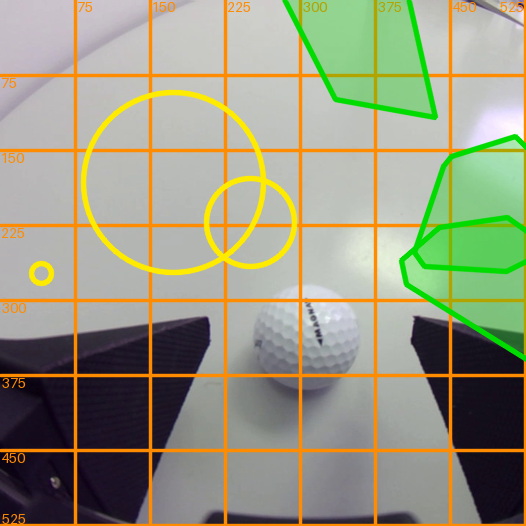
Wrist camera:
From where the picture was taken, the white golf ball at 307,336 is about 0.114 meters away.
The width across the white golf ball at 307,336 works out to 0.041 meters.
